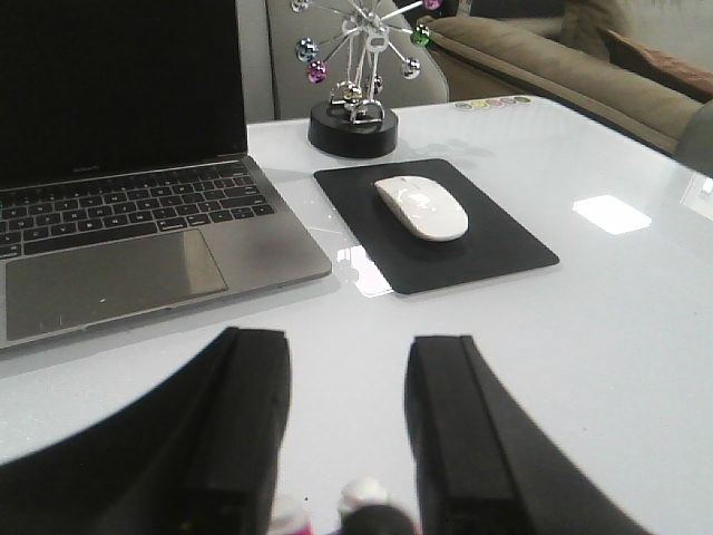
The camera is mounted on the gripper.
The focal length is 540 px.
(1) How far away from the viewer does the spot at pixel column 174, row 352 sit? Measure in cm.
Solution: About 35.2 centimetres.
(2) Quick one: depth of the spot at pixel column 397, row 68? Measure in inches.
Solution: About 32.5 inches.
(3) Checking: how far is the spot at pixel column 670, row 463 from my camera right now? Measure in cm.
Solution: About 32.2 centimetres.
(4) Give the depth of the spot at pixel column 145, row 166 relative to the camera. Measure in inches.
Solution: About 20.6 inches.
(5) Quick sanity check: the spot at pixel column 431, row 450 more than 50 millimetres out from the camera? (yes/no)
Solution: Yes.
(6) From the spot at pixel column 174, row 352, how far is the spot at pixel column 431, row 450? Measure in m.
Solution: About 0.298 metres.
